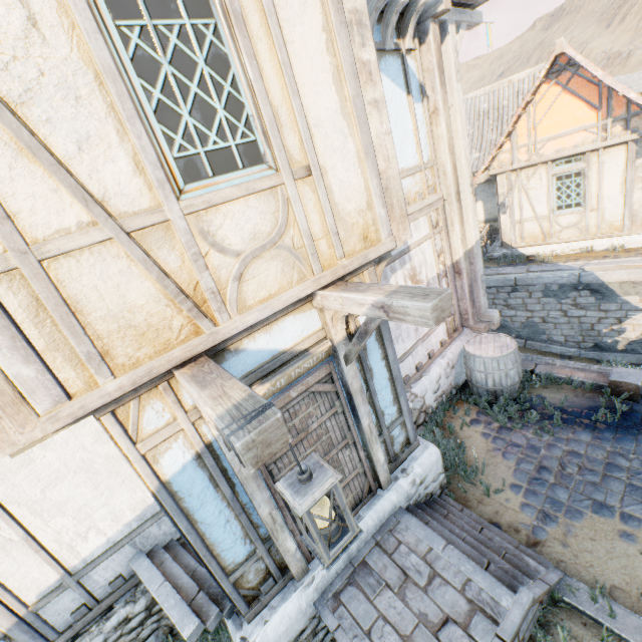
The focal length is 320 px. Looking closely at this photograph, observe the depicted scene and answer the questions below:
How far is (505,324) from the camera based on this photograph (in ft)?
40.7

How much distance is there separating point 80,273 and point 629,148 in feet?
46.0

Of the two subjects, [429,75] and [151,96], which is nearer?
[151,96]

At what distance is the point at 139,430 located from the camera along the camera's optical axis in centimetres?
256

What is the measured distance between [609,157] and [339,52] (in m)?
11.6

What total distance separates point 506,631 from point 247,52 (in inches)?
212

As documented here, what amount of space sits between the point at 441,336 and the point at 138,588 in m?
6.42

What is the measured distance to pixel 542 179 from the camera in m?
11.2

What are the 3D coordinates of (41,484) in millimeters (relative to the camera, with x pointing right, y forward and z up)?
(-3046, 3500, -1777)

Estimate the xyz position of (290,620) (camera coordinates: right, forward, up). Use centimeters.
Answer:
(-33, 346, -323)

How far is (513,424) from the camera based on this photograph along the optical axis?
18.7 feet

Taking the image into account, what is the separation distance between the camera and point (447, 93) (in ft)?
19.7

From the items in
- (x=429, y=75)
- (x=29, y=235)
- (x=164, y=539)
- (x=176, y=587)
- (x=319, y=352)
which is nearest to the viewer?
(x=29, y=235)

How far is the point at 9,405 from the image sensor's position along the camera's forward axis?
1.94m

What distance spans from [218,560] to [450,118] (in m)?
7.74

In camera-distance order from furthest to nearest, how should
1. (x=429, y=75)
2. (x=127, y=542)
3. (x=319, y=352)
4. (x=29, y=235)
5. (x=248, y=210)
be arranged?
(x=429, y=75) > (x=127, y=542) > (x=319, y=352) > (x=248, y=210) > (x=29, y=235)

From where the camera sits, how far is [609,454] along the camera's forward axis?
4852 mm

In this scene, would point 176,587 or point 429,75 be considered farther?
point 429,75

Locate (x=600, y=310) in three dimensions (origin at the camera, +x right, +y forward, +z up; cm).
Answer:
(904, 1038, 34)

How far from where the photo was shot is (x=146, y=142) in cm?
212

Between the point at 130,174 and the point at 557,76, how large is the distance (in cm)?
1290

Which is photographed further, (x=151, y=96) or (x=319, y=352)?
(x=319, y=352)

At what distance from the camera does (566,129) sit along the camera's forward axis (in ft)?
33.1
